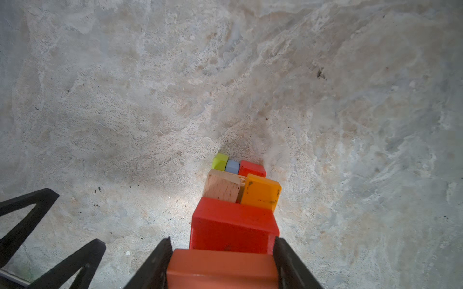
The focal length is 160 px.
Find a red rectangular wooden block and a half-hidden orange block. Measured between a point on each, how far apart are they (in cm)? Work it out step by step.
Red rectangular wooden block: pixel (234, 227), depth ≈ 11.5 cm
Half-hidden orange block: pixel (203, 269), depth ≈ 8.3 cm
Offset across the image ≈ 1.9 cm
Depth offset = 11.5 − 8.3 = 3.2 cm
Straight-line distance = √(offset across the image² + depth offset²) = √(1.9² + 3.2²) = 3.7 cm
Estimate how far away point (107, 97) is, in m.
0.213
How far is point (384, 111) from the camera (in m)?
0.177
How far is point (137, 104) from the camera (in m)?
0.210
